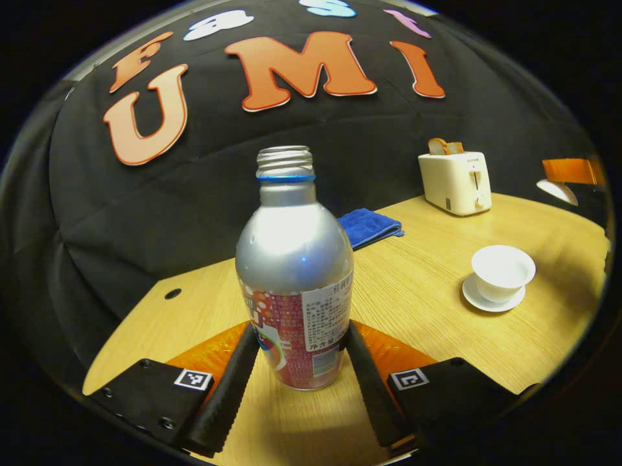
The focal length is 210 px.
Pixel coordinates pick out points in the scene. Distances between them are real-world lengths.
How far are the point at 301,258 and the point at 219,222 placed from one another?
46.9 centimetres

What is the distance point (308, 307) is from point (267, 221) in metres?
0.045

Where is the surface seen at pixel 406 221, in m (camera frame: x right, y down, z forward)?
(0.236, -0.032, 0.472)

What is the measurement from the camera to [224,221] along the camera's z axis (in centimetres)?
49.0

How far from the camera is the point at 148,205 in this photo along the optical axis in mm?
411

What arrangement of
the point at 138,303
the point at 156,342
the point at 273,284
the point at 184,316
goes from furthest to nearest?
1. the point at 138,303
2. the point at 184,316
3. the point at 156,342
4. the point at 273,284

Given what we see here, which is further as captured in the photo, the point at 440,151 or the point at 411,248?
the point at 440,151

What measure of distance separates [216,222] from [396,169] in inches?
20.98

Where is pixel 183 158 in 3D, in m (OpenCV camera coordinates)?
(-0.303, -0.206, 0.397)

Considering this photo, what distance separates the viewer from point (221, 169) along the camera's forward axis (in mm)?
436

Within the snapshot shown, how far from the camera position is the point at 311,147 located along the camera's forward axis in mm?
469

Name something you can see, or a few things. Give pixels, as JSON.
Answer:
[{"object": "white porcelain teacup", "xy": [502, 272]}]

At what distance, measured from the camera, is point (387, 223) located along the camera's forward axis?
1.411 feet

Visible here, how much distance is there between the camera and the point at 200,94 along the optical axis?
0.344 m

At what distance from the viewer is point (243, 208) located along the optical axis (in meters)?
0.491

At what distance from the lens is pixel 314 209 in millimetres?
90

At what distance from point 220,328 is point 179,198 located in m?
0.366

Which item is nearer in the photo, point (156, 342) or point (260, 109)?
point (156, 342)
